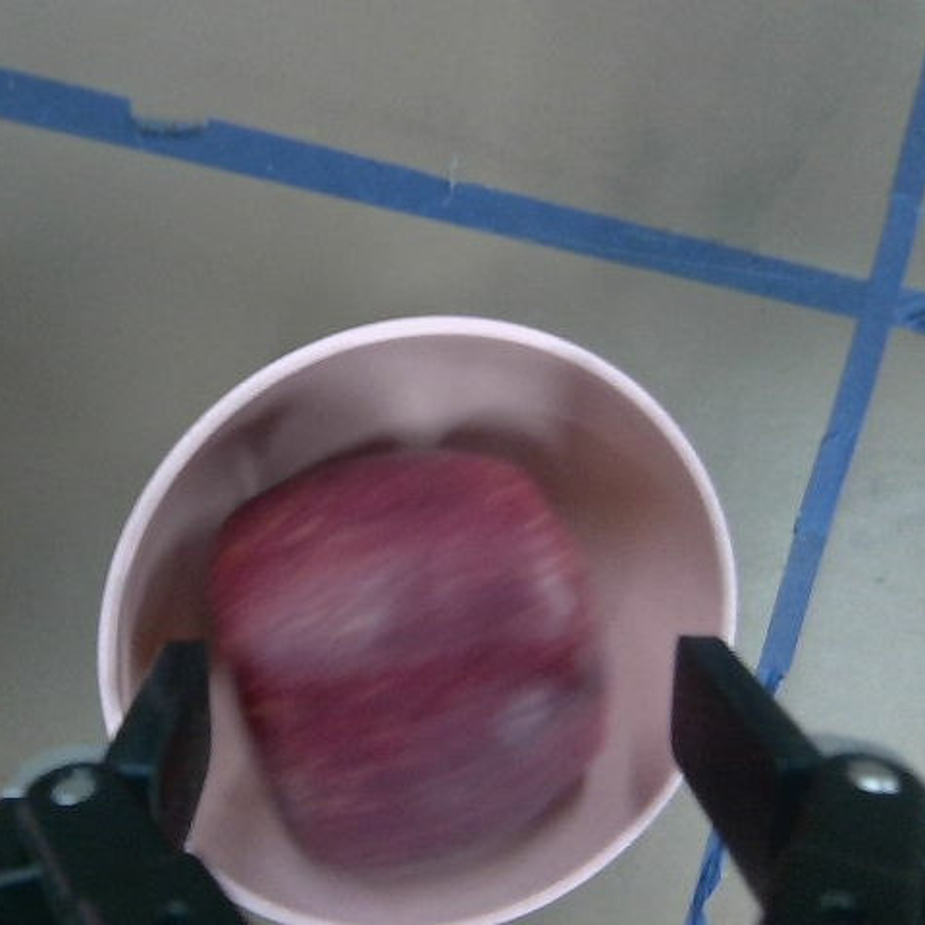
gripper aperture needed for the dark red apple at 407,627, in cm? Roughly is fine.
7 cm

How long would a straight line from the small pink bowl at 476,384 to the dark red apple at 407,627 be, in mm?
53 mm

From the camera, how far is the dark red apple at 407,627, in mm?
158 mm

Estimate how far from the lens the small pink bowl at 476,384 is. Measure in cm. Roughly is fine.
18 cm

